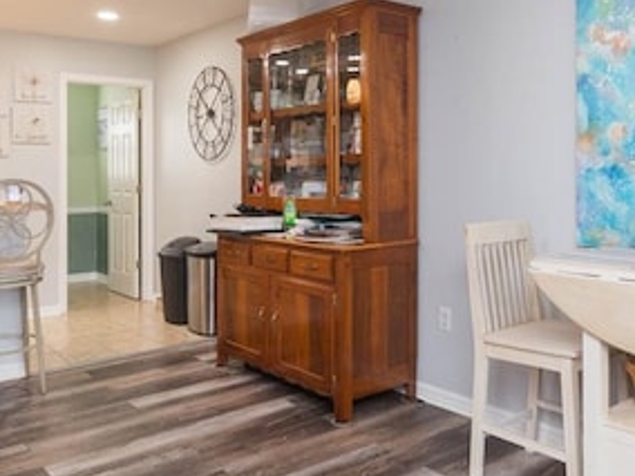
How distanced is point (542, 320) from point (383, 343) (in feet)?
2.75

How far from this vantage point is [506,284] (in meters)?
2.65

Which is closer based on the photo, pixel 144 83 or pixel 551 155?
pixel 551 155

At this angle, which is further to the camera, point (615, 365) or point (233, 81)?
point (233, 81)

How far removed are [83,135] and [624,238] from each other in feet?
19.0

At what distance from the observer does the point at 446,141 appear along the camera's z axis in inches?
126

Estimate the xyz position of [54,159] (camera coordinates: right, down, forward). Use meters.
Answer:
(-2.15, -0.66, 5.45)

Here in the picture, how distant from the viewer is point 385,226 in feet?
10.7

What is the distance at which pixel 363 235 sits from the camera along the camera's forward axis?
127 inches

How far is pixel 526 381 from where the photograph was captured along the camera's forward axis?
9.72 ft

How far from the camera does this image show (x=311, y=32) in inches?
134

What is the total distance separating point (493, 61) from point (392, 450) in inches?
69.9

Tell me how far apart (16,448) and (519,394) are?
2201 mm

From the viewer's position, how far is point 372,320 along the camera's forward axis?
127 inches

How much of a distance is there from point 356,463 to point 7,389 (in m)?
2.07

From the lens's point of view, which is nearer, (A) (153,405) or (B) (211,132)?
(A) (153,405)

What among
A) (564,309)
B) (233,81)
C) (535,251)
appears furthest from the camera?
(233,81)

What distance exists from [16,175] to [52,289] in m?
0.96

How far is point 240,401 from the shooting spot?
3.43m

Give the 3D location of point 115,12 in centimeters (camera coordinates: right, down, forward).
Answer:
(-143, -161, 460)

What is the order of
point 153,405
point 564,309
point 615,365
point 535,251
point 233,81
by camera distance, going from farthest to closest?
point 233,81, point 153,405, point 535,251, point 615,365, point 564,309

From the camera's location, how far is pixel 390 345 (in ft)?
10.9

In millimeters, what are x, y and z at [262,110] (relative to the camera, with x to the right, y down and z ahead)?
(-323, -770, 3895)
